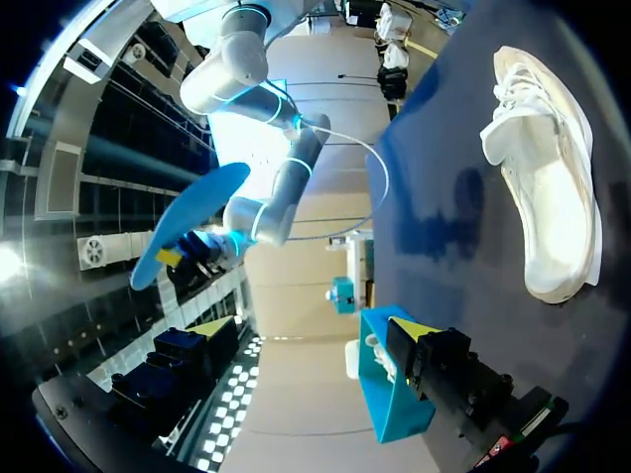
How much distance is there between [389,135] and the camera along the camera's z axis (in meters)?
0.656

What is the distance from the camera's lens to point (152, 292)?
3441 millimetres

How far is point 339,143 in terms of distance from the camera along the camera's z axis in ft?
6.721

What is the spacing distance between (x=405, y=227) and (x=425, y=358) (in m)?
0.611

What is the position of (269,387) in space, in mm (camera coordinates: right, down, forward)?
(-532, 1753, 1943)

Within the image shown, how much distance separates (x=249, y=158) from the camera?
1616 mm

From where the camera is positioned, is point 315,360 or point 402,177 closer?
point 402,177

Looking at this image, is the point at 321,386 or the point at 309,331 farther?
the point at 309,331

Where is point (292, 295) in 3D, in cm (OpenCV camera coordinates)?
(-28.5, 72.9, 249.4)

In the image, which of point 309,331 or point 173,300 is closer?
point 309,331

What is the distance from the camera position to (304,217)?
2247 millimetres

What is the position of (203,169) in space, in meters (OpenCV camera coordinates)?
(-3.073, -1.882, 5.011)

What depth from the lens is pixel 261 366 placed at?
2.261 meters

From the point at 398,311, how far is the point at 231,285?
5.949m

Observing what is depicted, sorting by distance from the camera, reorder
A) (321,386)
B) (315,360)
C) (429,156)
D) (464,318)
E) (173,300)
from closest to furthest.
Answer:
(464,318) < (429,156) < (321,386) < (315,360) < (173,300)

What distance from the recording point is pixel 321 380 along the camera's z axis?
2.030 meters

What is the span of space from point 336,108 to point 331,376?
9.983 feet

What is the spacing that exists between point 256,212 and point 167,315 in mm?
4747

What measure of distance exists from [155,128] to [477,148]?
553.2 cm

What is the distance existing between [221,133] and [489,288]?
1.841 m

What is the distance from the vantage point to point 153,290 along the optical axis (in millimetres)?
3469

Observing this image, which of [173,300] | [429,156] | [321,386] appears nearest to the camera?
[429,156]

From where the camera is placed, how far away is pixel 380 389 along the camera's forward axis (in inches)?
22.85
